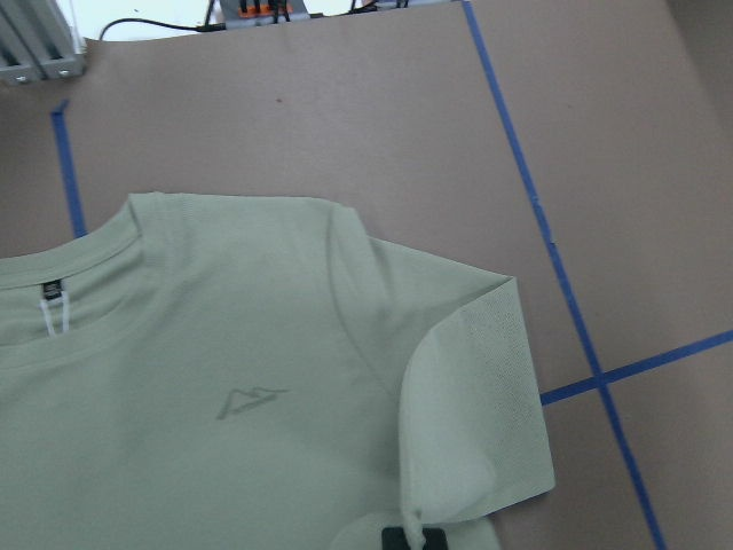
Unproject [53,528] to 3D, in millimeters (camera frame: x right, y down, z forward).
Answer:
(-221, 179, 370)

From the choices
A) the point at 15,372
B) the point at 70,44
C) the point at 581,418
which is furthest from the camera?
the point at 581,418

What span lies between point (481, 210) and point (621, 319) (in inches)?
6.51

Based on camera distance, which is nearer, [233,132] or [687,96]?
[233,132]

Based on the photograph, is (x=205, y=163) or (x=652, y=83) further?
(x=652, y=83)

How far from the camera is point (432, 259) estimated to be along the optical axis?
1.558ft

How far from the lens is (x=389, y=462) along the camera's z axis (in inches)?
16.72

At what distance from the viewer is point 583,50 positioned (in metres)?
0.561

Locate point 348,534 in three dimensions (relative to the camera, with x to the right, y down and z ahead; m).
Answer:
(-0.014, 0.195, 0.395)

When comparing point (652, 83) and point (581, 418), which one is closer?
point (581, 418)

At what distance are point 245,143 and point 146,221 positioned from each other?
0.109m

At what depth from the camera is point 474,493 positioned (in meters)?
0.410

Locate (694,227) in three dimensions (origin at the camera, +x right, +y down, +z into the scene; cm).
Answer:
(33.0, -4.6, 53.4)

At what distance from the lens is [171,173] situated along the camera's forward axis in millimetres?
451

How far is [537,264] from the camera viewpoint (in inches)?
19.39

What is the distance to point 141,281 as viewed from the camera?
0.425 m

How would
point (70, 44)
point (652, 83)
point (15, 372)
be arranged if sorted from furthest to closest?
point (652, 83) > point (70, 44) > point (15, 372)

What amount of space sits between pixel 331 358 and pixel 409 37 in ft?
1.067

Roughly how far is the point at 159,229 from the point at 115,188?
2.03 inches

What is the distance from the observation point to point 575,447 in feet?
1.500

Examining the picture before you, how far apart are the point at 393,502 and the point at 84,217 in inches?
13.30

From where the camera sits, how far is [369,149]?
1.607 ft

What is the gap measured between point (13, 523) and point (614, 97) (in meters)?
0.647
